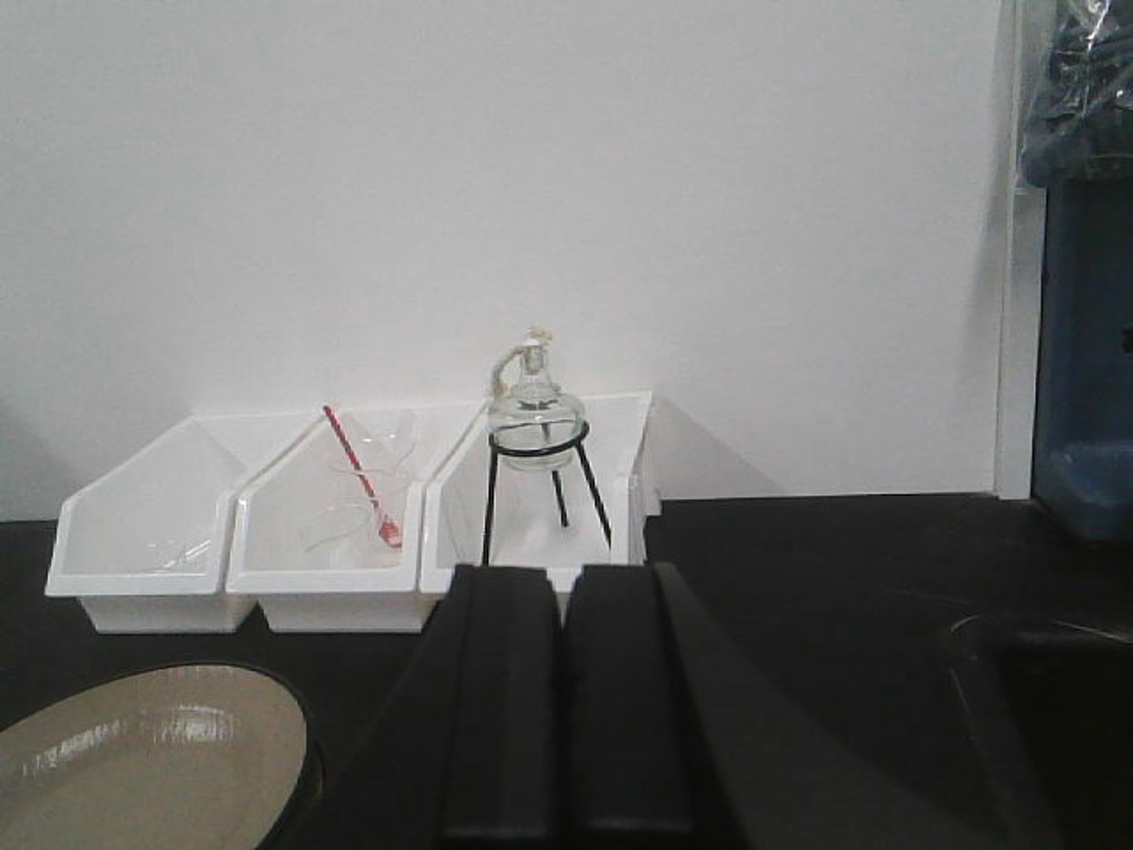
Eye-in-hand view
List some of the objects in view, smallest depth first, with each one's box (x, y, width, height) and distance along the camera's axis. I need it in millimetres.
1. beige round plate: [0, 666, 306, 184], 513 mm
2. clear plastic bag: [1021, 0, 112, 186], 577 mm
3. glass alcohol lamp: [489, 328, 97, 143], 672 mm
4. blue plastic container: [1034, 181, 99, 361], 703 mm
5. white plastic bin: [227, 400, 256, 232], 741 mm
6. red stick: [322, 406, 80, 143], 797 mm
7. white plastic bin: [421, 391, 239, 208], 800 mm
8. white plastic bin: [46, 413, 271, 219], 802 mm

